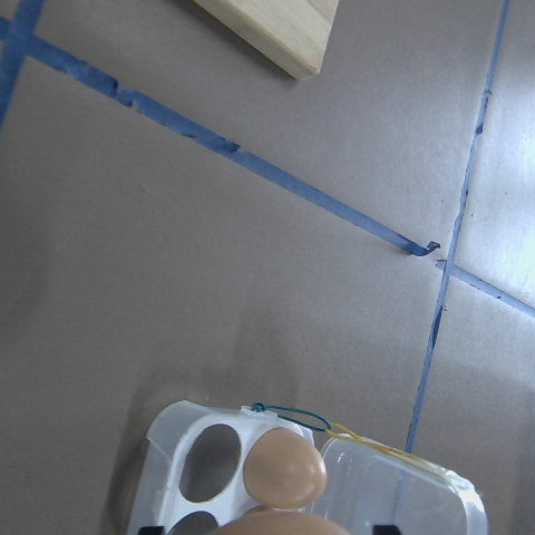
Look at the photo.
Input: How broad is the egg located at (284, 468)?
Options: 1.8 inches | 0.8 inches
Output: 1.8 inches
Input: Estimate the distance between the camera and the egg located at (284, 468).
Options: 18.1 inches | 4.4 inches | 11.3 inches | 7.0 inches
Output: 11.3 inches
